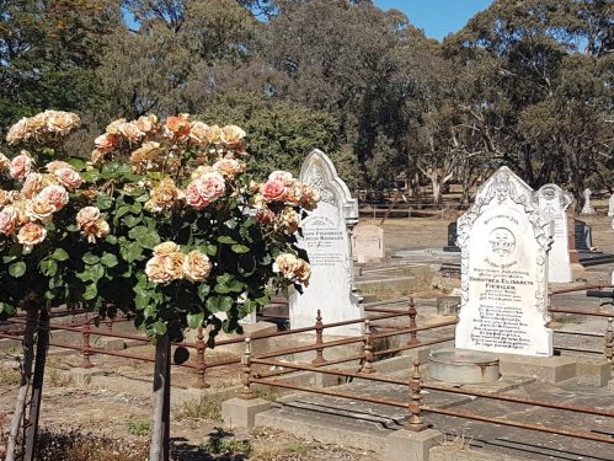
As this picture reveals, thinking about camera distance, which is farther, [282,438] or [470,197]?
[470,197]

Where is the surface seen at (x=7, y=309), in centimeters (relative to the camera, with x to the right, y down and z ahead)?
(-188, 50, 538)

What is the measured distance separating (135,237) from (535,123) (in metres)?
42.0

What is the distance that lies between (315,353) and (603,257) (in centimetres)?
2009

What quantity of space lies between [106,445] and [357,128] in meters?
45.3

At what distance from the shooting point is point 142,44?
49776 mm

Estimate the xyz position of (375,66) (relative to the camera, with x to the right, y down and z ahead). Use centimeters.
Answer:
(397, -941, 4969)

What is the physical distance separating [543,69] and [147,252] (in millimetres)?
45131

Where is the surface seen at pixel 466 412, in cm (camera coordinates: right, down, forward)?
(172, 196, 918)

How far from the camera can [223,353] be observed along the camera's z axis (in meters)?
12.9

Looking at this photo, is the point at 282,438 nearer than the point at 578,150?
Yes

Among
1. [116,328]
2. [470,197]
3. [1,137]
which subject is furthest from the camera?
[470,197]

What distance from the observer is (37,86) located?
134ft

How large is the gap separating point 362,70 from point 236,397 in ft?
137

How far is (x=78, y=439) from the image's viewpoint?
7.21 metres

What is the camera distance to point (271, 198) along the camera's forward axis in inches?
187

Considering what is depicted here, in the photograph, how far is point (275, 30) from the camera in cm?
5147

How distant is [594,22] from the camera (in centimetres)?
4731

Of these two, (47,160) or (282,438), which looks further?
(282,438)

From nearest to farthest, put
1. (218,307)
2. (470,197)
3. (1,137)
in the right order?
(218,307), (1,137), (470,197)

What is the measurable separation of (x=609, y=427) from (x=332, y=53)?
4272 centimetres

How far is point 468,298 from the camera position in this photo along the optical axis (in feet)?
39.2

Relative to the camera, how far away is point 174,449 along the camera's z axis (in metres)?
8.41
